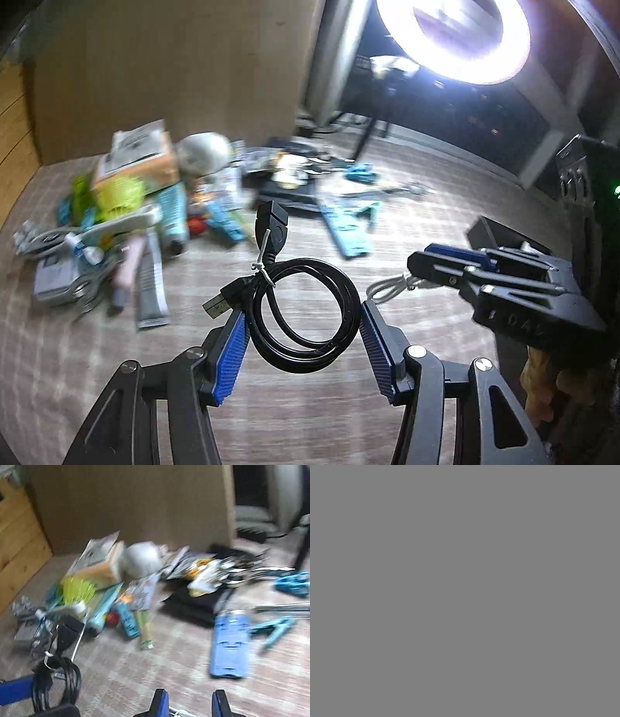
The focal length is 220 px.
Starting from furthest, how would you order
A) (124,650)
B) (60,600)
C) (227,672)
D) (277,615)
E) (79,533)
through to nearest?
(79,533), (60,600), (124,650), (277,615), (227,672)

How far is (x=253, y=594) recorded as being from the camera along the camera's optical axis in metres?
0.270

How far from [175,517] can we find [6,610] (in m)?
0.505

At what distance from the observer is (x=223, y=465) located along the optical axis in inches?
10.88

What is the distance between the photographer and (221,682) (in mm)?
197

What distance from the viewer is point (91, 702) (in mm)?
230

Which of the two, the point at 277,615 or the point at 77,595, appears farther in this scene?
the point at 77,595

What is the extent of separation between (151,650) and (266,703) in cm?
14.3

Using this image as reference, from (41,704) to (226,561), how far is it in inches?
11.38

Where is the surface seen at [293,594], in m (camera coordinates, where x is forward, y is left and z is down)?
(0.247, -0.174, -0.002)

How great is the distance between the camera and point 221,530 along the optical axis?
334 mm

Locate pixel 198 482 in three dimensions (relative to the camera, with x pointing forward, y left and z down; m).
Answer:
(0.313, -0.059, -0.170)

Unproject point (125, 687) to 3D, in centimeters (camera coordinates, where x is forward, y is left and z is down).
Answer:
(23.0, 3.5, 10.5)

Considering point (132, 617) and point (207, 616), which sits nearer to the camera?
point (207, 616)

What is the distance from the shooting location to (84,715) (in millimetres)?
220

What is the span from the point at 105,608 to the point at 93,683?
4.50 inches

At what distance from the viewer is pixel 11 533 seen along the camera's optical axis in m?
0.563

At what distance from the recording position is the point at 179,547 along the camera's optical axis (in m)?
0.397

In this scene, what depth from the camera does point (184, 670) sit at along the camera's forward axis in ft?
0.726

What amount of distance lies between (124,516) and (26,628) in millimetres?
279

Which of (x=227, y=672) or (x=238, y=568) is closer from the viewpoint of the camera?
(x=227, y=672)

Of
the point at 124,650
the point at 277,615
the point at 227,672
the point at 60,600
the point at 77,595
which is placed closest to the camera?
the point at 227,672

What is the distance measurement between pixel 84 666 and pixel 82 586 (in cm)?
13.5
